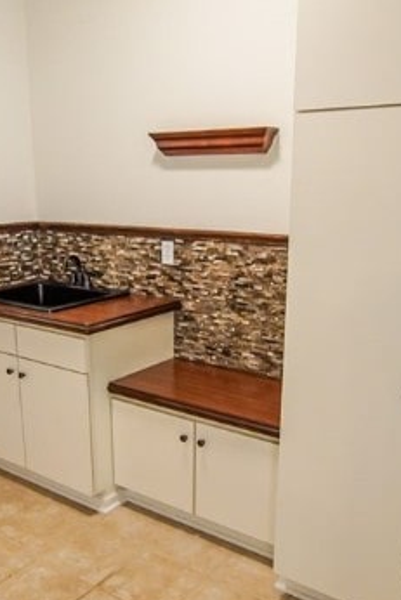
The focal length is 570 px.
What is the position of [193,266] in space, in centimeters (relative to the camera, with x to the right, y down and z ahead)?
(-4, -15, 275)

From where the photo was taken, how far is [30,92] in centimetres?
328

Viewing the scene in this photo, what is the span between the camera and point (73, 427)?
2505mm

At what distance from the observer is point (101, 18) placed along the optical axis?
2.92 metres

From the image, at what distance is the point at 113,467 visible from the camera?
259 cm

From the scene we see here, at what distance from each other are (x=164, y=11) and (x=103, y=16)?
14.8 inches

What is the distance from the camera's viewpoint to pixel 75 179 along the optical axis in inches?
125

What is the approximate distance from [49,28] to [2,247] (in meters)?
1.20

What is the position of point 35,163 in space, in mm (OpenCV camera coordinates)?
(-969, -783, 3335)

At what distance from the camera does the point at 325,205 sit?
1.74m

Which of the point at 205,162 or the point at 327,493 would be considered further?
the point at 205,162

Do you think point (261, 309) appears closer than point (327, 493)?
No

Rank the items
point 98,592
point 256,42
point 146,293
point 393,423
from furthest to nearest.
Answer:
point 146,293, point 256,42, point 98,592, point 393,423

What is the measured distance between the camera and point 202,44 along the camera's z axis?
2632mm

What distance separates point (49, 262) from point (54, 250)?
3.6 inches

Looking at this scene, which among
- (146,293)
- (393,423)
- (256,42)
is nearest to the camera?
(393,423)

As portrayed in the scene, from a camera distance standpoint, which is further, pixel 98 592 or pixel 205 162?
pixel 205 162

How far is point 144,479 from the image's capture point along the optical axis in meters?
2.50

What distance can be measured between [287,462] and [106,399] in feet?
2.99

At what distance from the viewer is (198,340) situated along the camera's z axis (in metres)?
2.79

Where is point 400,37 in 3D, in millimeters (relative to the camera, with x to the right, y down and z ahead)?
(524, -690, 1581)

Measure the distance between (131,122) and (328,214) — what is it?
152 cm

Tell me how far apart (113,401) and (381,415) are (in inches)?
47.8
